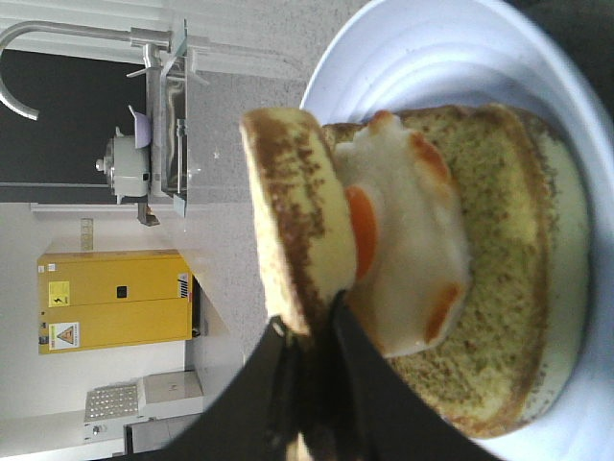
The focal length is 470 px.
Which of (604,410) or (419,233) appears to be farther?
(419,233)

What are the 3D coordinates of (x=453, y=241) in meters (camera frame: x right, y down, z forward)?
(0.044, 0.006, 0.139)

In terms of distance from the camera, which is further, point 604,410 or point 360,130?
point 360,130

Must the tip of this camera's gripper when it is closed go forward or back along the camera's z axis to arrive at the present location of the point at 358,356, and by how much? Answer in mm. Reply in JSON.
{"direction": "back", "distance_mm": 29}

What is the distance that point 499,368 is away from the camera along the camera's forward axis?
132 millimetres

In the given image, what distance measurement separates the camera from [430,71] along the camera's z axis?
181 mm

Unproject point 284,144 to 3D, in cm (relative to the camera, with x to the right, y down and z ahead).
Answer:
(-0.4, -1.7, 10.6)

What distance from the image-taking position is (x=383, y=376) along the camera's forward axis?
83 mm

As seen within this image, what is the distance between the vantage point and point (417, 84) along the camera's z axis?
19.2 centimetres

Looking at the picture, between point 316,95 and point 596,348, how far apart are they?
6.58 inches

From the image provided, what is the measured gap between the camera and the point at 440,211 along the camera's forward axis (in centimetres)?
14.2

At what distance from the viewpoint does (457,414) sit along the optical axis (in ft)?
0.487

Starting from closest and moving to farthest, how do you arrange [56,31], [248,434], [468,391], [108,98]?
[248,434] < [468,391] < [56,31] < [108,98]

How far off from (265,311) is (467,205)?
31.1cm

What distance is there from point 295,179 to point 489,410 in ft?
0.298

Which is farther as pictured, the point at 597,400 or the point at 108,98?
the point at 108,98

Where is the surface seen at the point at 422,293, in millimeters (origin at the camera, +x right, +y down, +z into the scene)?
(36, 22, 142)

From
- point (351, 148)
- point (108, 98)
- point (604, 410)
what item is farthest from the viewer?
point (108, 98)

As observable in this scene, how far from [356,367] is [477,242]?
6.9 cm

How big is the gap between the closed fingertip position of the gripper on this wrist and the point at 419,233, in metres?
0.051

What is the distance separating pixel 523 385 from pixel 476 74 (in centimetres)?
9.7

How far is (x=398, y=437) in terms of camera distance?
6.5cm

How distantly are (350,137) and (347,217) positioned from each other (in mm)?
109

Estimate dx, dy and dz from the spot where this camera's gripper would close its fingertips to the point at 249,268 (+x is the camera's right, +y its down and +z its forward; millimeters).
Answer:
(-57, 17, 358)

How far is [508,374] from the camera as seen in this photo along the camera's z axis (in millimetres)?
130

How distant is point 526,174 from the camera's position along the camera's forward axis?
0.123 m

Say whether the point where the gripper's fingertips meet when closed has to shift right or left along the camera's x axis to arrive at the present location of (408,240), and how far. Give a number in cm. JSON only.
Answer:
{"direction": "right", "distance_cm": 3.0}
